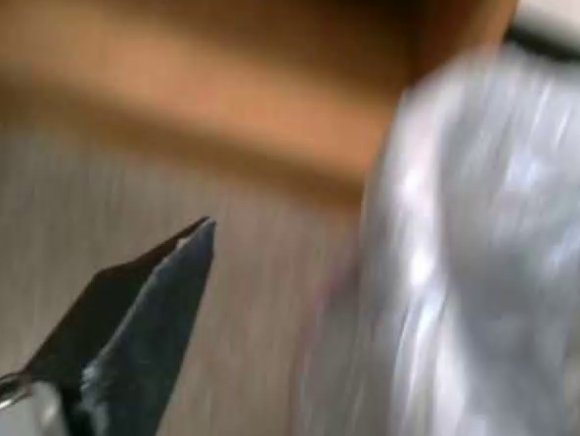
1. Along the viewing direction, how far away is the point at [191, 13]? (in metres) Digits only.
0.476
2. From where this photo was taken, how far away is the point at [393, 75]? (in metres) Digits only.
0.502
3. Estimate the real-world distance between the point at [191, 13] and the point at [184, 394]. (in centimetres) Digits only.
26.8
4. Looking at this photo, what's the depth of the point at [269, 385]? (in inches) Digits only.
15.1
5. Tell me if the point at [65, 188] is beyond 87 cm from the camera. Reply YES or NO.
NO
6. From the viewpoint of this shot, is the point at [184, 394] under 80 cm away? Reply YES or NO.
YES
